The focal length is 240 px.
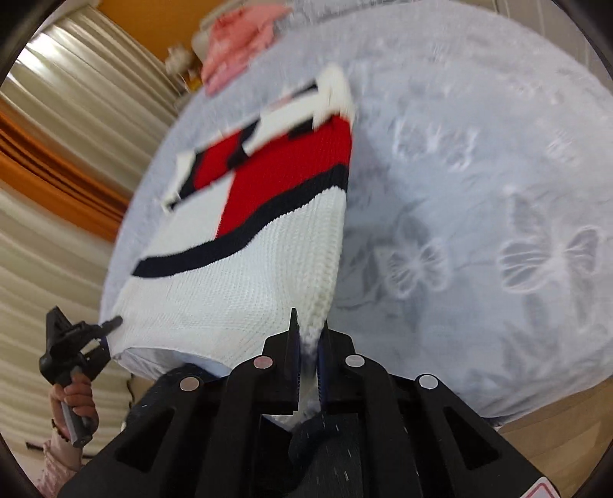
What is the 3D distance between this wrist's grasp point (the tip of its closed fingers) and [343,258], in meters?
0.117

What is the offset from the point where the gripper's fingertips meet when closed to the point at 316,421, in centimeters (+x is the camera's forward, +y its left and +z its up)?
(3.6, -0.6, -10.0)

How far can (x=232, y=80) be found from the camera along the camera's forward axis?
0.846m

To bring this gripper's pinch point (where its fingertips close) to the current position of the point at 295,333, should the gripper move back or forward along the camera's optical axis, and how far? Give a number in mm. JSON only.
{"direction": "back", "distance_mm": 31}

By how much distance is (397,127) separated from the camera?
27.1 centimetres

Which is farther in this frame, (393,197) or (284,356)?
(393,197)

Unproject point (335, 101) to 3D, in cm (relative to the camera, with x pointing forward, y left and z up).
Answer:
(33.4, -4.4, 26.2)

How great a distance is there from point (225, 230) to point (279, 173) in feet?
0.353

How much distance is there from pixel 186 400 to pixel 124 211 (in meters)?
1.691

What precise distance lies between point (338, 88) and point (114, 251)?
36.54 inches

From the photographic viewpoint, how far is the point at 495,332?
14.2cm

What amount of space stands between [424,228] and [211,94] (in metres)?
1.192

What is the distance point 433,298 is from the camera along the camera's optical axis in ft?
0.590

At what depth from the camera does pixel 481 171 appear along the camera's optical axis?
0.636ft

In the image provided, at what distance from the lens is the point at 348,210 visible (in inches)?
10.11

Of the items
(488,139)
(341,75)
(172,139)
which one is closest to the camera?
(488,139)

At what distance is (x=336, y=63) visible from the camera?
0.442 meters

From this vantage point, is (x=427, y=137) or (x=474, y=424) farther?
(x=427, y=137)

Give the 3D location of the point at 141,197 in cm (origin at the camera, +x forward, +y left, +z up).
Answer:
(73.1, 64.7, 23.3)

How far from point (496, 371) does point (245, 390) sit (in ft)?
0.627

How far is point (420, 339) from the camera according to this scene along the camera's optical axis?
0.564 feet

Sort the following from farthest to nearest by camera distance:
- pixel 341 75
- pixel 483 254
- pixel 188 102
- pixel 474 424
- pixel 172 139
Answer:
pixel 188 102
pixel 172 139
pixel 341 75
pixel 483 254
pixel 474 424

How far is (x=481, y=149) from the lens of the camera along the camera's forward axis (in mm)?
200

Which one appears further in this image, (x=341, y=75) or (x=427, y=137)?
(x=341, y=75)

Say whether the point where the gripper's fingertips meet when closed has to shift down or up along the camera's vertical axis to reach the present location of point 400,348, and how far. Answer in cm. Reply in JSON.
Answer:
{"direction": "down", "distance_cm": 3.9}

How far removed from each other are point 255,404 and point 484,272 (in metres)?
0.200

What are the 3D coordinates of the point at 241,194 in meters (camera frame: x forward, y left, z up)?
(0.334, 0.099, 0.094)
